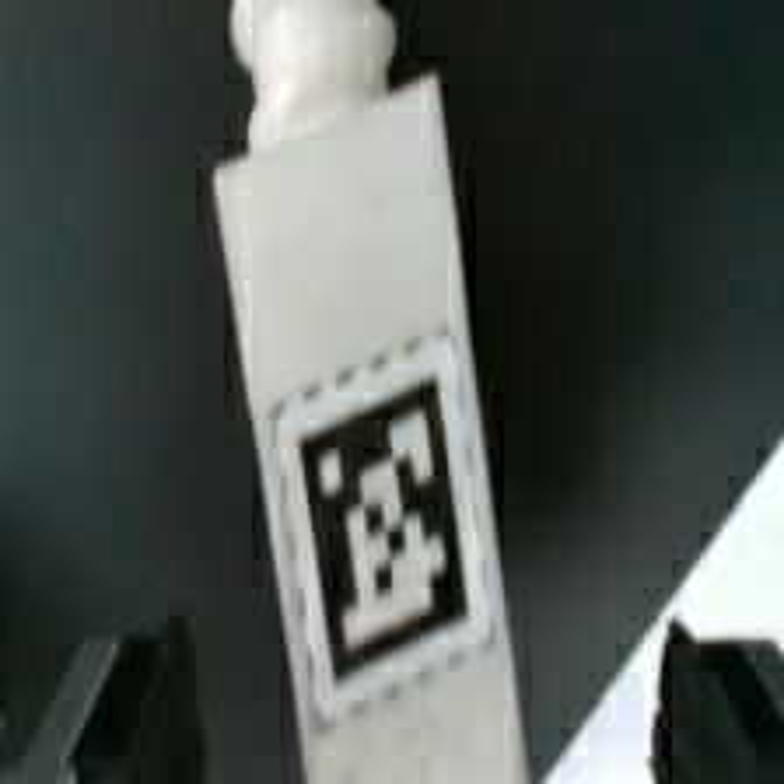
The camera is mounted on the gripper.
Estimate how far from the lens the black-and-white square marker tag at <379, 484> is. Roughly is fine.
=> 3 in
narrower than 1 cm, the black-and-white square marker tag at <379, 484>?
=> No
